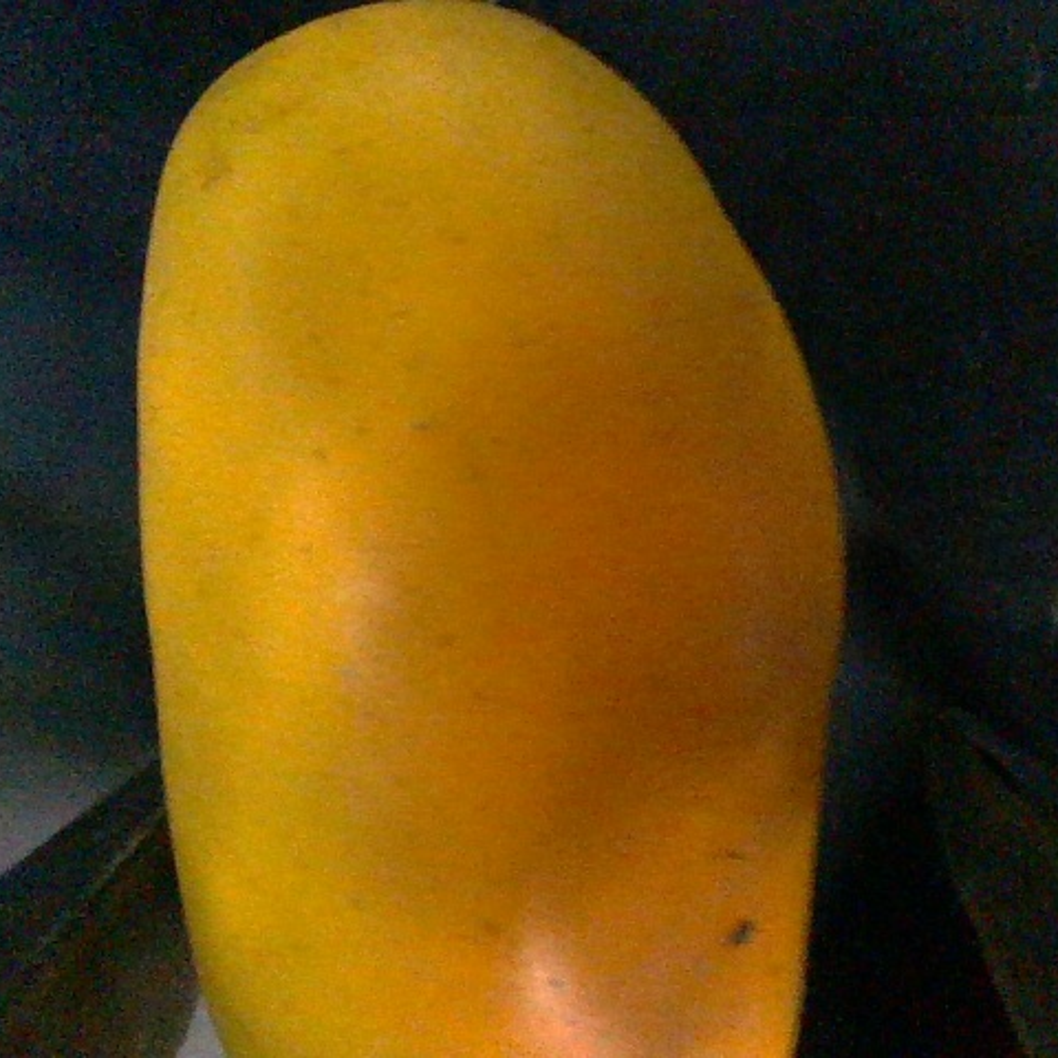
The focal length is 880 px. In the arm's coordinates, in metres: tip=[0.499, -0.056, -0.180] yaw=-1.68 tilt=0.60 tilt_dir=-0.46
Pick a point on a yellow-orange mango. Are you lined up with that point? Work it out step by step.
Yellow-orange mango: pixel (486, 574)
Going straight down, the gripper lands at: (587, 736)
Offset right in the picture: about -0.020 m
Offset up in the picture: about 0.019 m
Picture right, in the arm's axes = (cos(yaw), sin(yaw)) = (cos(-1.68), sin(-1.68)) = (-0.109, -0.994)
Picture up, in the arm's axes = (-sin(yaw), cos(yaw)) = (0.994, -0.109)
Move = offset right * picture right + offset up * picture up = -0.020 * (-0.109, -0.994) + 0.019 * (0.994, -0.109) = (0.021, 0.018) m
Goal = tip + move = (0.499, -0.056) + (0.021, 0.018) = (0.520, -0.038) m
Distance to move = sqrt(0.021^2 + 0.018^2) = 0.028 m
Lined up (within 0.02 m)? 0.028 >= 0.02, so no
